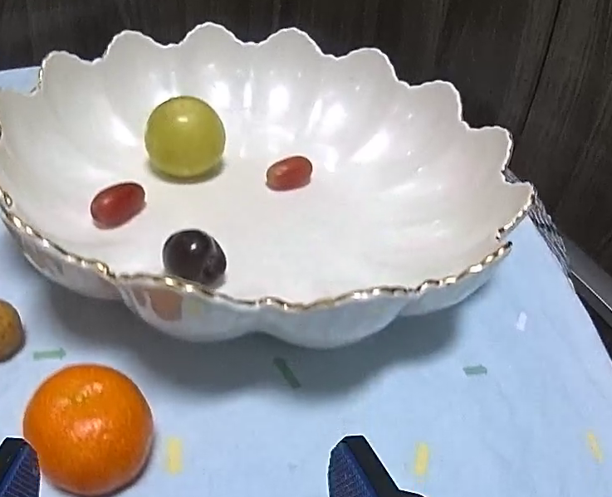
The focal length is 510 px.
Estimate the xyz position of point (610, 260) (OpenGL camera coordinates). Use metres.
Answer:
(0.275, -0.001, -0.398)

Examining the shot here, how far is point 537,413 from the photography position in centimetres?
21.3

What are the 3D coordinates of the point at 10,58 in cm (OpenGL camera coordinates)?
(-31.1, 22.3, -47.1)

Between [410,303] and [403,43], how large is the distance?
1.388 feet

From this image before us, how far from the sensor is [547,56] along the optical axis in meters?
0.392

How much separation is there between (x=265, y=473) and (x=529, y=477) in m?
0.113

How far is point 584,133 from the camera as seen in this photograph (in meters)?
0.388

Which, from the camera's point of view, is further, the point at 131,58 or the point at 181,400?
the point at 131,58

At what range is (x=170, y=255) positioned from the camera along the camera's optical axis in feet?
0.715

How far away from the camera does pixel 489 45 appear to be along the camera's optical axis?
1.430 feet

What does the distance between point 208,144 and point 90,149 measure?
0.076 m

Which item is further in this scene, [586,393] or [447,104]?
[447,104]

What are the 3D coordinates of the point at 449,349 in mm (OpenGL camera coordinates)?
(70, -46, -235)

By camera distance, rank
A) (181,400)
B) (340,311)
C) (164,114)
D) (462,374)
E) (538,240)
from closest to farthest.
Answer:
(340,311) → (181,400) → (462,374) → (164,114) → (538,240)

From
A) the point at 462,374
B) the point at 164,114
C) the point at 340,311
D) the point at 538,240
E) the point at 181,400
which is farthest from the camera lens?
the point at 538,240

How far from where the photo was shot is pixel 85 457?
0.136 metres

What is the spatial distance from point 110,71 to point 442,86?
220 millimetres

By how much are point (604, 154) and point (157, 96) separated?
14.13 inches

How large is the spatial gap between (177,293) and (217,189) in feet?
0.515

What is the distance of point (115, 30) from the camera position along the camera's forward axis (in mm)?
534

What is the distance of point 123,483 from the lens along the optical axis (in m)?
0.148

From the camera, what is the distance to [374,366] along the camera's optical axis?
0.220 m

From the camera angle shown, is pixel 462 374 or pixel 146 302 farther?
pixel 462 374
